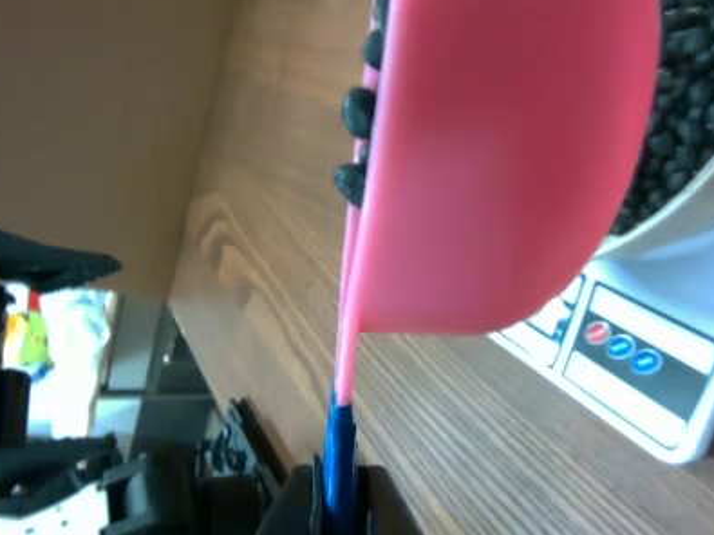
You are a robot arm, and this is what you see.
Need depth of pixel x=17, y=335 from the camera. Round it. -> around 2.16 metres
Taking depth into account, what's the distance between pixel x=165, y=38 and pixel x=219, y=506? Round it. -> around 0.67 metres
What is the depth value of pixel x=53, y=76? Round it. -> around 0.81 metres
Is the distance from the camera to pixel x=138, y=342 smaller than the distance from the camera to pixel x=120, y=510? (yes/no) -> no
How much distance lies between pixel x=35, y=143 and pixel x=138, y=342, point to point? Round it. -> around 1.64 metres
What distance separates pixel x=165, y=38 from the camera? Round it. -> around 0.86 metres
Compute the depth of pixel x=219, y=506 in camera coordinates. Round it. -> around 0.53 metres
